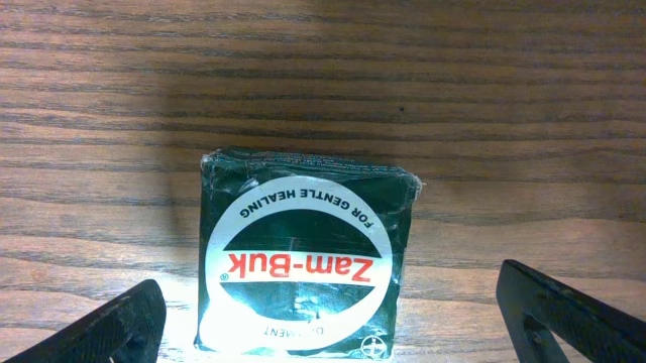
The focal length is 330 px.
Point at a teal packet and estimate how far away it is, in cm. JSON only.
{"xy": [306, 215], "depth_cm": 9.5}
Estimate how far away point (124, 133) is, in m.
0.11
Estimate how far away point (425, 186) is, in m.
0.12
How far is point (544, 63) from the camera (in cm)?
11.7
